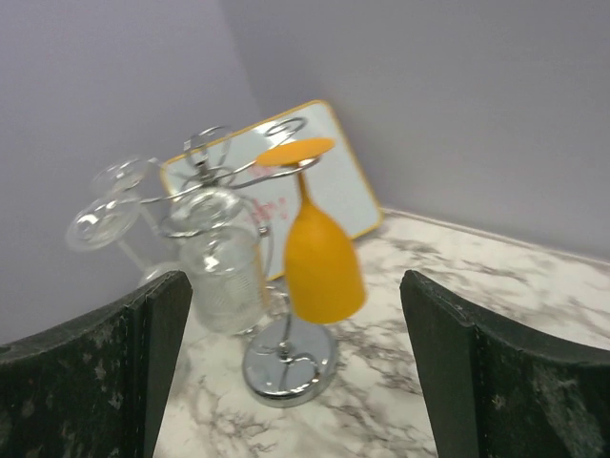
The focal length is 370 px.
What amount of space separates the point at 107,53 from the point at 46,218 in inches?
12.04

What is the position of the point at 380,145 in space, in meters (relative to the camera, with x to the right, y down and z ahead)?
(0.143, -0.169, 0.732)

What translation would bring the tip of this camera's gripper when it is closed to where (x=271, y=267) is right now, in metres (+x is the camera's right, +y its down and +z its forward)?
(-0.062, 0.047, 0.543)

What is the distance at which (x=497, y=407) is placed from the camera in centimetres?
7.3

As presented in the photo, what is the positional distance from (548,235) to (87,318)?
69.6 cm

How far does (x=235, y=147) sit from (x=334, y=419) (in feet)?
1.596

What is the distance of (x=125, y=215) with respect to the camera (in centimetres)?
32.2

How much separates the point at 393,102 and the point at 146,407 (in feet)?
2.110

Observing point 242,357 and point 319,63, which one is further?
point 319,63

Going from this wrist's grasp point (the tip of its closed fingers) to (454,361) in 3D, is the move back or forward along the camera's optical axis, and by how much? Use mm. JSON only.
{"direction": "back", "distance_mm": 55}

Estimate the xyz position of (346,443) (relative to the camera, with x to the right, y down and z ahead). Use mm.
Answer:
(47, 257, 450)

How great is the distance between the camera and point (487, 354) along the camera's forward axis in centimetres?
7.6

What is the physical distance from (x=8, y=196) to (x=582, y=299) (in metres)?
0.885

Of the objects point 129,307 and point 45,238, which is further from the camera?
point 45,238

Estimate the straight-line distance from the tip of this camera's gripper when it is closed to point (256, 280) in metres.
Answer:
0.180

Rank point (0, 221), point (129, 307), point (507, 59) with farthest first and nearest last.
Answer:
point (0, 221)
point (507, 59)
point (129, 307)

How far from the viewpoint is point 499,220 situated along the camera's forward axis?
0.664 m

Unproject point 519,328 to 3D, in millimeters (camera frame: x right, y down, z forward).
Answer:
(50, 23, 87)

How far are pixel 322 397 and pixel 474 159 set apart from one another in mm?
446

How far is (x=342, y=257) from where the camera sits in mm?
372

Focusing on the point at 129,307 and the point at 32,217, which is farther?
the point at 32,217

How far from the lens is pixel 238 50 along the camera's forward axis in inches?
32.28

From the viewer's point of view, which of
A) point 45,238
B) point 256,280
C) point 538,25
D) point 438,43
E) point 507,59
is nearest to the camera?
point 256,280

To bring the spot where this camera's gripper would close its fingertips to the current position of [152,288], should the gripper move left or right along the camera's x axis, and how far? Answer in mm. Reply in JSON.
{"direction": "left", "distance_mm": 44}

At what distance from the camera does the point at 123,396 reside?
0.095 m

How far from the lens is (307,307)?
369 millimetres

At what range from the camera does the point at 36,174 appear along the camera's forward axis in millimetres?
611
